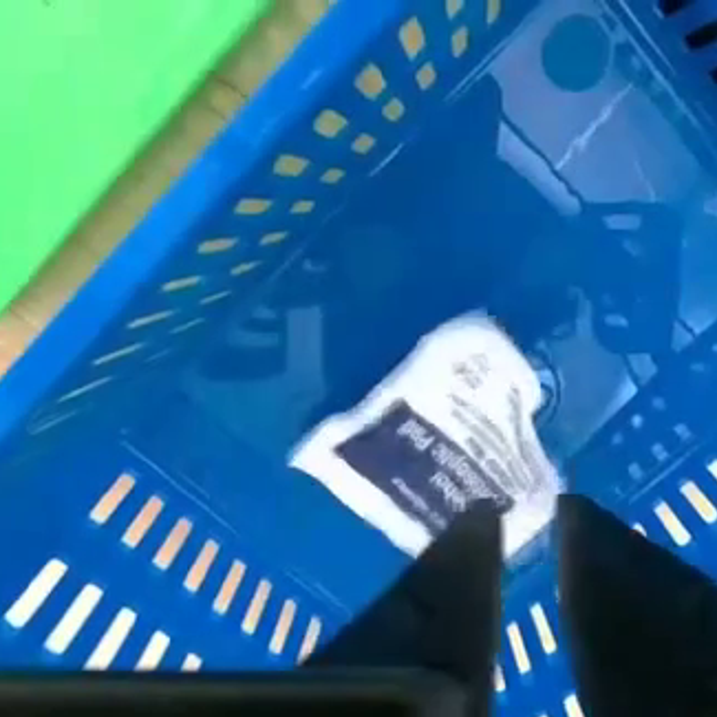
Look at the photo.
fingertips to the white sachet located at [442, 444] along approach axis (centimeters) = 3
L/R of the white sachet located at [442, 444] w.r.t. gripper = left
